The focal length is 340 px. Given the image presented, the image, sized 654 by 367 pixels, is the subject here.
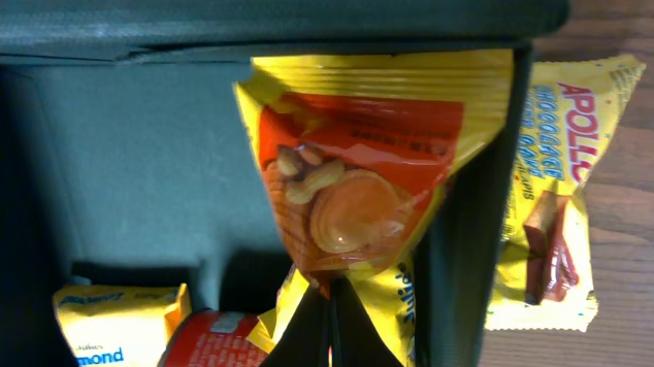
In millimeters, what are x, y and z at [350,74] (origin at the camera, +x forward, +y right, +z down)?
(78, 5, -25)

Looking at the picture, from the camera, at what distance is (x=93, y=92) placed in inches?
5.83

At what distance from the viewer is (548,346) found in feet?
0.559

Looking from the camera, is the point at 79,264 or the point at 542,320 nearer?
the point at 542,320

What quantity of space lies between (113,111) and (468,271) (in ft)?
0.518

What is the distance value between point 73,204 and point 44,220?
21 millimetres

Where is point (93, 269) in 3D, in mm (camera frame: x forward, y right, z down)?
(179, -127, 47)

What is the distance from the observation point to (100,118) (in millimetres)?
152

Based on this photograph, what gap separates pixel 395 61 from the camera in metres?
0.073

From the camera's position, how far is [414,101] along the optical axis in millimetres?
75

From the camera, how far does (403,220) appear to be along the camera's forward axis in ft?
0.270

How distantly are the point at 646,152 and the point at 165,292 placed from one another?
227 mm

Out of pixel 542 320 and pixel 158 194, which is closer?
pixel 542 320

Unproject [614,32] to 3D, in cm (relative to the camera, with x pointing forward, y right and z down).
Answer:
(12.5, 10.8, -5.7)

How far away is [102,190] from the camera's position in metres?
0.164

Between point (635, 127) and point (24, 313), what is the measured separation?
11.43 inches

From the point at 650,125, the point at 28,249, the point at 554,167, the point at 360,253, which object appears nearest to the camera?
the point at 360,253

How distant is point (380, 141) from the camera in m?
0.077

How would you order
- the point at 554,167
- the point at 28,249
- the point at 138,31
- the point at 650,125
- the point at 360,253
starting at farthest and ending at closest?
the point at 28,249 → the point at 650,125 → the point at 554,167 → the point at 360,253 → the point at 138,31

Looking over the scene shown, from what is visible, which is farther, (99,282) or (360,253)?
(99,282)

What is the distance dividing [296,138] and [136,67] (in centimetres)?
10.6

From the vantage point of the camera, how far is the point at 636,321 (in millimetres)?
161

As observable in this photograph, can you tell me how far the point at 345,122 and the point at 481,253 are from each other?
1.77 inches
